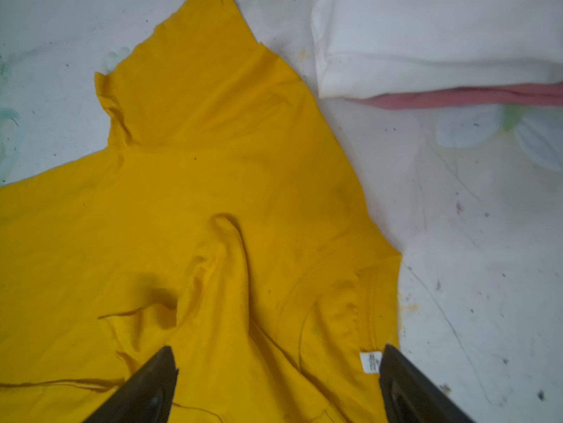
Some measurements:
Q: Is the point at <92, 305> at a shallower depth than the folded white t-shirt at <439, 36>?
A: No.
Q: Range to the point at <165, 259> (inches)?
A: About 9.0 in from the camera.
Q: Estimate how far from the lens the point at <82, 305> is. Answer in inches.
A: Close to 9.8 in.
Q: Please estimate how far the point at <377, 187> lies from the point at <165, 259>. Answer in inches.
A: Close to 8.0 in.
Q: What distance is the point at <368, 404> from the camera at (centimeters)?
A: 17.3 cm, roughly.
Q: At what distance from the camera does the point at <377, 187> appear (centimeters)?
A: Looks like 18.7 cm.
